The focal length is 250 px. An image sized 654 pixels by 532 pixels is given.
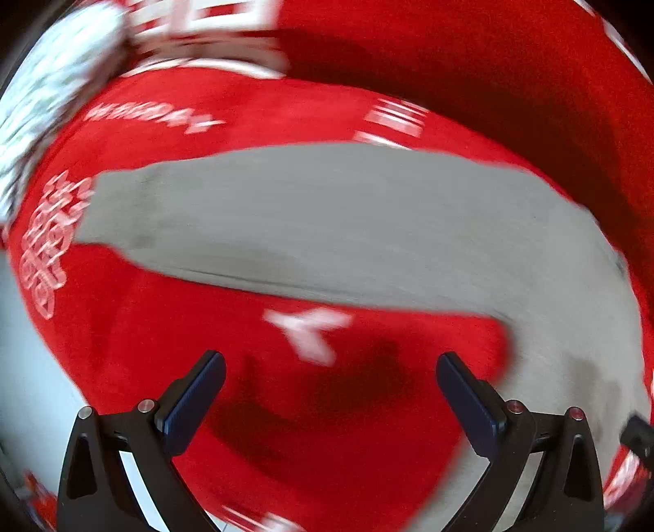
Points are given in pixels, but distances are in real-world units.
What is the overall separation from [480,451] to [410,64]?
0.31 m

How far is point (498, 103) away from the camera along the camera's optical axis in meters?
0.17

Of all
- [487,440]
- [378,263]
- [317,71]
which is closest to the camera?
[487,440]

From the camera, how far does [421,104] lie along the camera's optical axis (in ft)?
0.74

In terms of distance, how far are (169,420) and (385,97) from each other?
0.32 meters

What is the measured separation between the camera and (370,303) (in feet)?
0.51

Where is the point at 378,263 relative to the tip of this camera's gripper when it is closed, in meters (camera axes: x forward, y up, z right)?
(0.032, 0.041, 0.036)

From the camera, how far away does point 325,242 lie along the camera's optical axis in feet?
0.54

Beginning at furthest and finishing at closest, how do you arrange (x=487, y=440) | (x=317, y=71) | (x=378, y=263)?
(x=317, y=71)
(x=378, y=263)
(x=487, y=440)

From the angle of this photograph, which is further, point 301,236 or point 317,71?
point 317,71

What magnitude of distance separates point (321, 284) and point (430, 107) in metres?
0.24

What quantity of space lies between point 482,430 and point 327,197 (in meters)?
0.17

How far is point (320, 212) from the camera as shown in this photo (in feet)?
0.56

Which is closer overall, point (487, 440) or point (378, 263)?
point (487, 440)

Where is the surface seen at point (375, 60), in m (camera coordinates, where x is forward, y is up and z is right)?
(0.196, 0.228, 0.055)

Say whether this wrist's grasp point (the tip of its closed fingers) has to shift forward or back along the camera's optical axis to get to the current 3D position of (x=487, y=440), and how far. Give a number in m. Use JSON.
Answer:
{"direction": "back", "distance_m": 0.074}

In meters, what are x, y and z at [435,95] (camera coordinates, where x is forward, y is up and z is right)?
(0.205, 0.192, 0.121)

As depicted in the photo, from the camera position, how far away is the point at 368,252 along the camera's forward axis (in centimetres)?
16.4

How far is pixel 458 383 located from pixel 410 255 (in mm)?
95

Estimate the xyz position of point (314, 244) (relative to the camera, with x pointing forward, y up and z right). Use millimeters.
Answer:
(164, 19, -6)

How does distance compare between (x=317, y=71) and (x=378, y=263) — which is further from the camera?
(x=317, y=71)

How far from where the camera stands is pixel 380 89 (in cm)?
22.9

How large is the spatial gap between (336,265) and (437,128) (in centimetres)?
19.4

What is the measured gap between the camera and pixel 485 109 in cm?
18.8

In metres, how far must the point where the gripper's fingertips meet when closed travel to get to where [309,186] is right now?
0.11

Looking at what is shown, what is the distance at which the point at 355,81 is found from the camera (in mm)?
230
